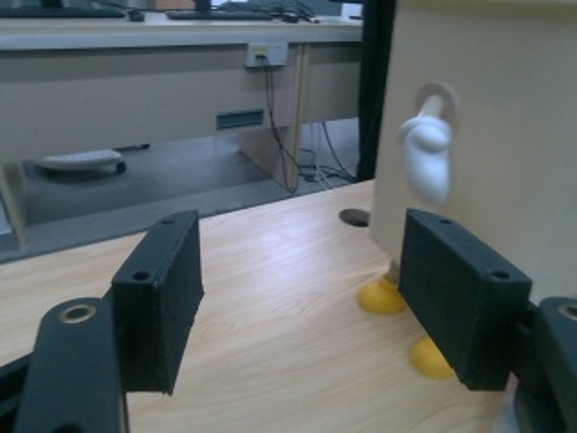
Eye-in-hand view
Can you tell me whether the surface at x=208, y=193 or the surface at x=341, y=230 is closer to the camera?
surface at x=341, y=230
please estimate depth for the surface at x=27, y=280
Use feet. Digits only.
1.2
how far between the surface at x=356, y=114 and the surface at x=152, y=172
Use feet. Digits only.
3.4
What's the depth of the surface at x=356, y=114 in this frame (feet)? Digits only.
6.2
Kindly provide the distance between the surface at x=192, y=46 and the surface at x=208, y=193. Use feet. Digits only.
2.2
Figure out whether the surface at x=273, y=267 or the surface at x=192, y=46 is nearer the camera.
surface at x=273, y=267
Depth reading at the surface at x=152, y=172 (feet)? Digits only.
6.4
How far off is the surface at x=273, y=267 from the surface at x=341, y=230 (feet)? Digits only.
0.4
